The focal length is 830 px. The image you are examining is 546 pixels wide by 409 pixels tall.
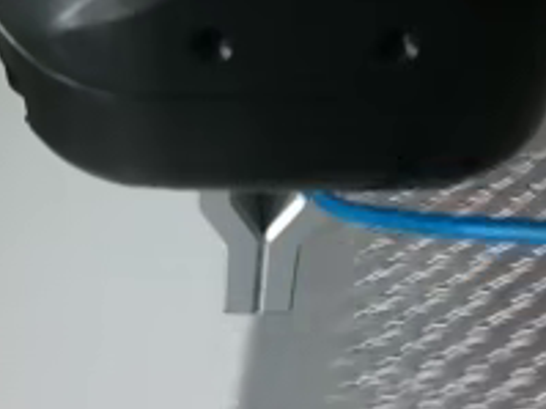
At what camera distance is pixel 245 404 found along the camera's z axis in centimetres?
41.7

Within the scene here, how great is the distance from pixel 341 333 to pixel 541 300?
0.318 ft

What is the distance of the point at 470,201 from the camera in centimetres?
45.5

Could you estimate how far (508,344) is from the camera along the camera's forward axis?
1.329 ft

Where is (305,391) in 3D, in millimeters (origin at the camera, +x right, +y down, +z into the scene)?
(16, 93, 414)

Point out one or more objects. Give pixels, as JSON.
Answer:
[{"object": "blue cable", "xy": [541, 229]}]

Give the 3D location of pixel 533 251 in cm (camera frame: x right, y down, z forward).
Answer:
(12.9, 2.4, 43.0)

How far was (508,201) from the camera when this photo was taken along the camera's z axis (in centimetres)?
44.9

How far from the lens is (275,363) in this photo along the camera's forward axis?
1.398ft

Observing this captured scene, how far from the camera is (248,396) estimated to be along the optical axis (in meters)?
0.42

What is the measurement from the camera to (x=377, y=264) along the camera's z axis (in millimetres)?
446

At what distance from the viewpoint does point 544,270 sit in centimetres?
42.3
